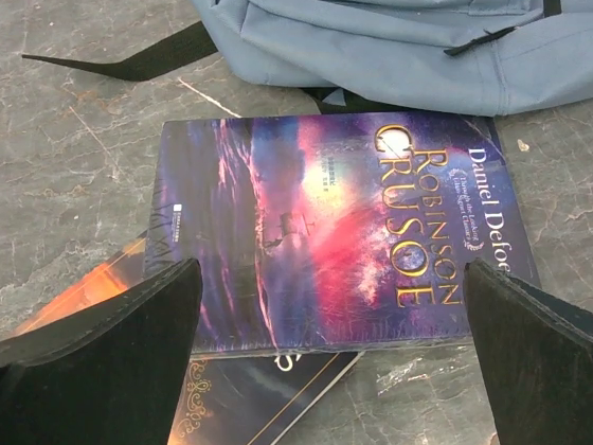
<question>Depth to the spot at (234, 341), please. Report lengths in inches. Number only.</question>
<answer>9.3</answer>
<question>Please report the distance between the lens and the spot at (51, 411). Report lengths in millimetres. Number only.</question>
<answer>75</answer>
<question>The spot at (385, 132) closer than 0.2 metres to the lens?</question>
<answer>No.</answer>
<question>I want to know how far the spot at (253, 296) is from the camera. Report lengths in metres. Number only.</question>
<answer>0.245</answer>
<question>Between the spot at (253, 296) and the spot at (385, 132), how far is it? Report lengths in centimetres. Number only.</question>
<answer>13.1</answer>
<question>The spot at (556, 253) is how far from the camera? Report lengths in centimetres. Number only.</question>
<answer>27.3</answer>
